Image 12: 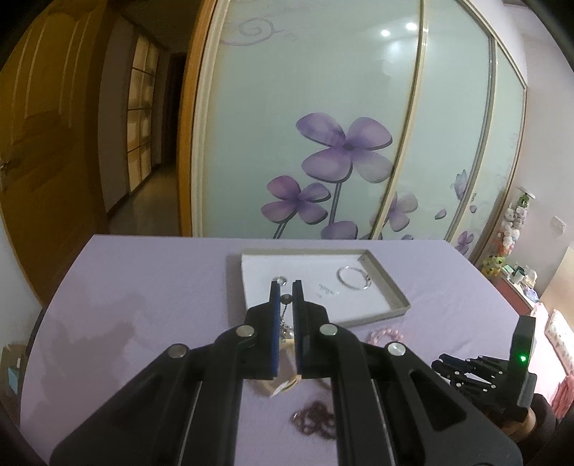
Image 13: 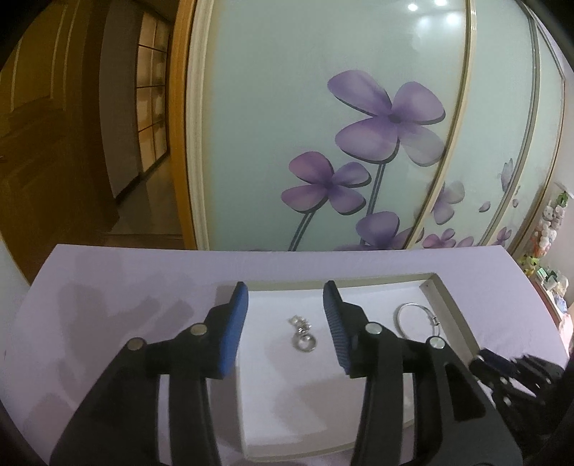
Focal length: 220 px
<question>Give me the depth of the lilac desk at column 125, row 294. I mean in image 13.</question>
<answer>0.222 meters</answer>
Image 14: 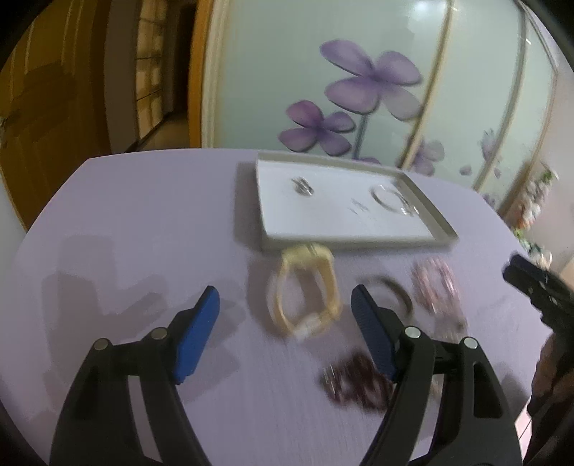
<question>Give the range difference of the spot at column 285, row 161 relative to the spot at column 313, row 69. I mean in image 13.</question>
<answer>0.151 meters</answer>
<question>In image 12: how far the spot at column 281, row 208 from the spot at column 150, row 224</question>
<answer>1.633 meters</answer>
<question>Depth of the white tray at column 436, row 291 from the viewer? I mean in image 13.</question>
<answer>0.277 meters</answer>
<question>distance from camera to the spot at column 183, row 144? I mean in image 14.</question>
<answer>2.180 meters</answer>
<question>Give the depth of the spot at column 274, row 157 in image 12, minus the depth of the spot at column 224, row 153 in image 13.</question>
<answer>0.207 meters</answer>
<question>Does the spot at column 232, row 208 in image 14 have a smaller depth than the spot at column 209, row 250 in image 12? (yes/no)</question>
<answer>yes</answer>
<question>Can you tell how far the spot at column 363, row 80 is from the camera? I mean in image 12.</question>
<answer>0.637 meters</answer>
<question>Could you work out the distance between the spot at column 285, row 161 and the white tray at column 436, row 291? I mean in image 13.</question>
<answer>0.475 meters</answer>
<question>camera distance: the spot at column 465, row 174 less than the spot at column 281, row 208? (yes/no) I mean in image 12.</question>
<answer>no</answer>
